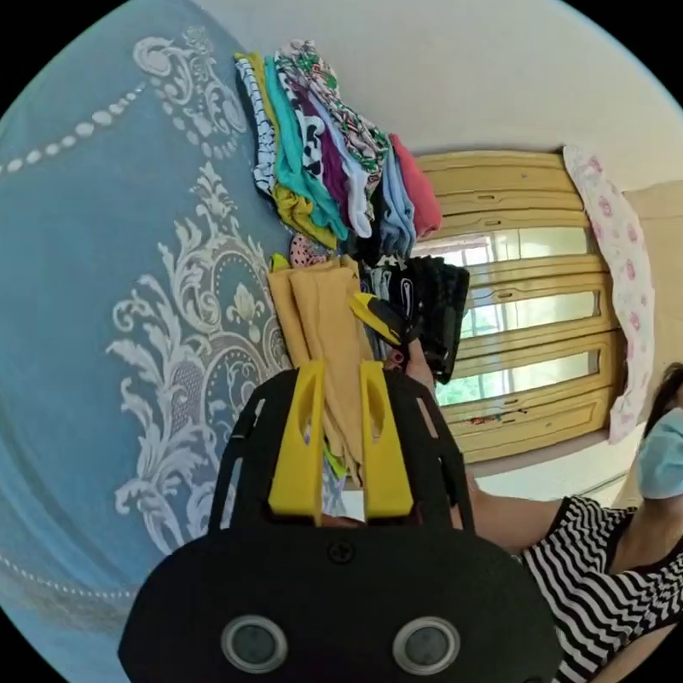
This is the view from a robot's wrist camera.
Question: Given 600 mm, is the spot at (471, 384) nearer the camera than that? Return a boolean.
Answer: False

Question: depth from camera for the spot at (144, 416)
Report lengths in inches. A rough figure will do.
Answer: The depth is 5 in.

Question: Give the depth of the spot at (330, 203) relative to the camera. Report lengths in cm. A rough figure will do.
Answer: Somewhere near 40 cm.

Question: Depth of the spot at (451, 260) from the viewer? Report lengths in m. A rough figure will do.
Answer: It's roughly 1.23 m from the lens.

